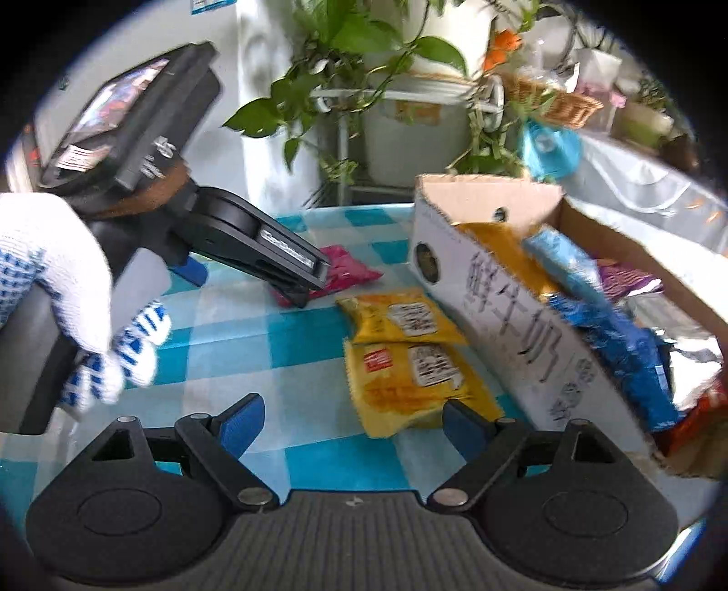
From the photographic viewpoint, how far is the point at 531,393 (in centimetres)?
16.6

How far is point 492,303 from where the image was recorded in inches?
7.47

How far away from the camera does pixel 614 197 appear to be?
1.293ft

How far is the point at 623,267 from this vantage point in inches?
8.58

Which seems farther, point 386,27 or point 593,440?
point 386,27

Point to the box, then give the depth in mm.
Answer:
(514,337), 174 mm

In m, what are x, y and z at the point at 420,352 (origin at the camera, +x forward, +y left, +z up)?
(0.201, -0.040, -0.025)

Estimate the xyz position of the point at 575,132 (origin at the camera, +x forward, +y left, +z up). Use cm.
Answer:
(36.9, -32.7, 26.6)

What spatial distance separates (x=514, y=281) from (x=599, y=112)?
698mm

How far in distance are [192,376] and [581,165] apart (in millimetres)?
545

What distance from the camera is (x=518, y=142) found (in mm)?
389

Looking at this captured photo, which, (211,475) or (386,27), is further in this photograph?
(386,27)

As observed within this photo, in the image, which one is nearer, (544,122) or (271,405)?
(271,405)

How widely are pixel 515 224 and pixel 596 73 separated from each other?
54.9 centimetres

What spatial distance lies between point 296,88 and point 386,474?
385 millimetres

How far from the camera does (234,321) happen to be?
24.3 cm

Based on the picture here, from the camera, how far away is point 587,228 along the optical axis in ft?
0.943

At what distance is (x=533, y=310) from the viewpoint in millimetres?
157

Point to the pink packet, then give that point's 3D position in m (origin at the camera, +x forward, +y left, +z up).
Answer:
[345,273], at (0.274, 0.007, 0.031)
